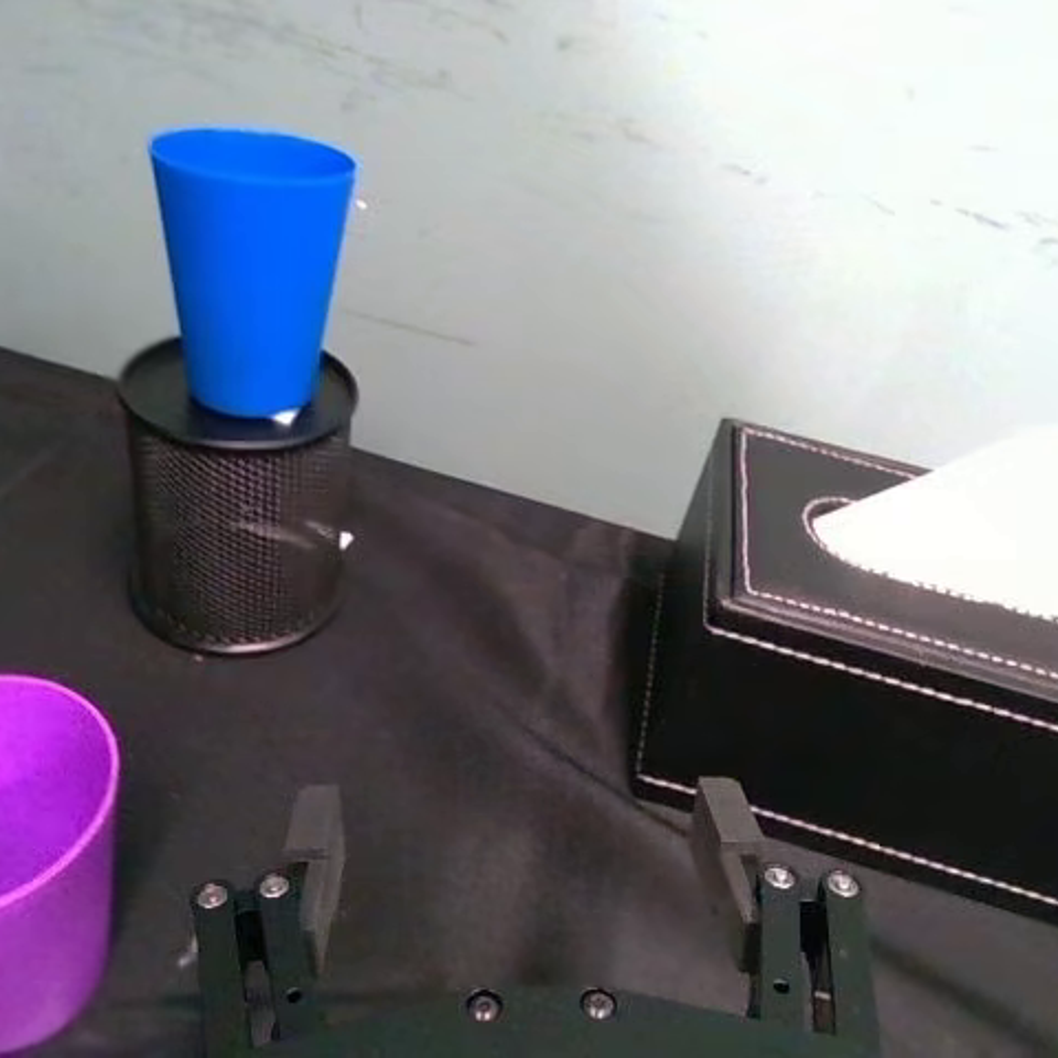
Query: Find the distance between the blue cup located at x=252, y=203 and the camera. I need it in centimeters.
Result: 24.8
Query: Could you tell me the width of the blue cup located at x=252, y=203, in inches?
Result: 2.0
